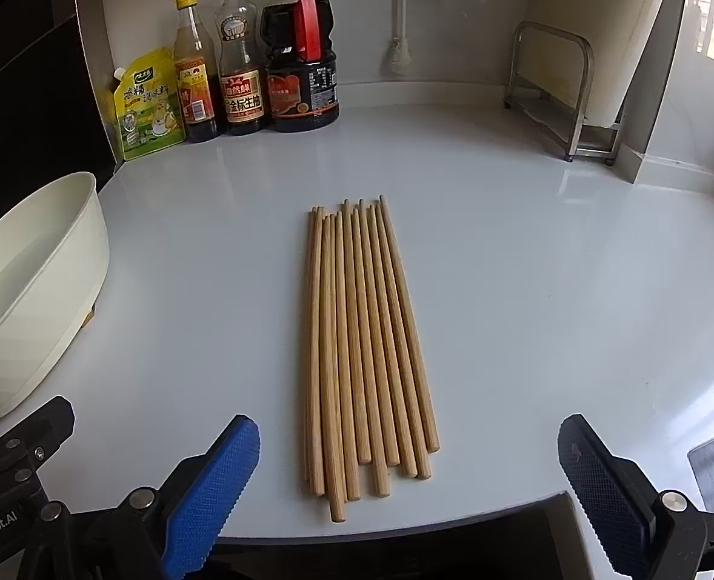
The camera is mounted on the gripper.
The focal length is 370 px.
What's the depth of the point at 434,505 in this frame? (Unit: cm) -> That's 17 cm.
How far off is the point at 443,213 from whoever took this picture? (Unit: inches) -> Approximately 14 in.
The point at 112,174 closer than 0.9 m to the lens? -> yes
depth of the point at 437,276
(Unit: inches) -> Estimated at 11 in.
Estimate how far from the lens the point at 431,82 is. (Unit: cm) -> I'd estimate 54 cm.
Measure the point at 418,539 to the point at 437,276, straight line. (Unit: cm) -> My estimate is 19 cm.
